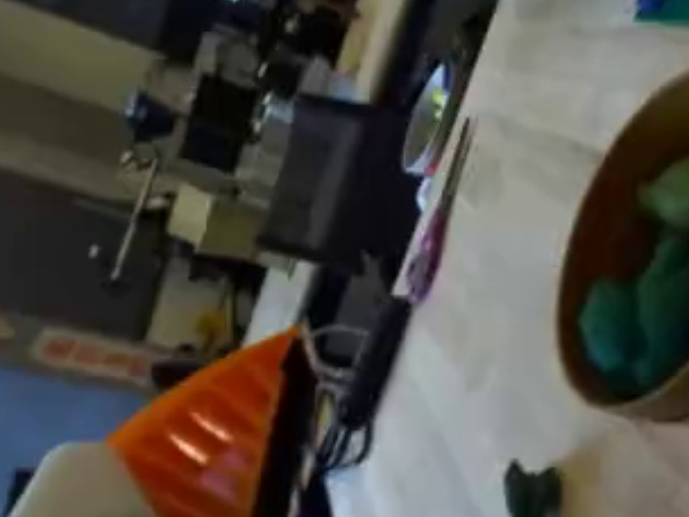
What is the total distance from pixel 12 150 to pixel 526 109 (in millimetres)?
5156

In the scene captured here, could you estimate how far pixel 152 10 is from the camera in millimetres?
5688

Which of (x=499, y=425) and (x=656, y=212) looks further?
(x=499, y=425)

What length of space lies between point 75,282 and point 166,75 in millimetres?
1462

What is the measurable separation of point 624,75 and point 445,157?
0.436 meters

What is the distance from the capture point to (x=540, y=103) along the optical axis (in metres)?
0.792

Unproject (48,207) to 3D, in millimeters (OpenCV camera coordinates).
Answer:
(-1712, -293, 5309)

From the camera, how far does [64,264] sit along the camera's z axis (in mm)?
5118

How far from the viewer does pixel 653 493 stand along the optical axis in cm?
41.8

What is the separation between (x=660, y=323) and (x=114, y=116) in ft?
19.110

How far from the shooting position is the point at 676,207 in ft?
1.134

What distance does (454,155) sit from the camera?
101.5cm

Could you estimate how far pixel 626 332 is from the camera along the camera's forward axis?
0.312 meters

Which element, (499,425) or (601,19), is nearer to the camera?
(499,425)

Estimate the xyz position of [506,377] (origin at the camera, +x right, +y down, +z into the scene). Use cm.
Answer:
(13.0, 9.6, 65.3)

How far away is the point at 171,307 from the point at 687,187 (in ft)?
15.395

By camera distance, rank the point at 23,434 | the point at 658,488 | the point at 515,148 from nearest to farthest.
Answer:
the point at 658,488
the point at 515,148
the point at 23,434

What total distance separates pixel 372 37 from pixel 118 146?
3873mm

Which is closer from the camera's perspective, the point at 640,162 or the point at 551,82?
the point at 640,162

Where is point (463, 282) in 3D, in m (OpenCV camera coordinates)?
(0.121, 0.024, 0.837)

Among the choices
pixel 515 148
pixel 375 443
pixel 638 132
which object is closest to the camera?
pixel 638 132

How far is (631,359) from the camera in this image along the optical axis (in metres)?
0.312

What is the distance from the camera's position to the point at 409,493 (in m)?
0.780
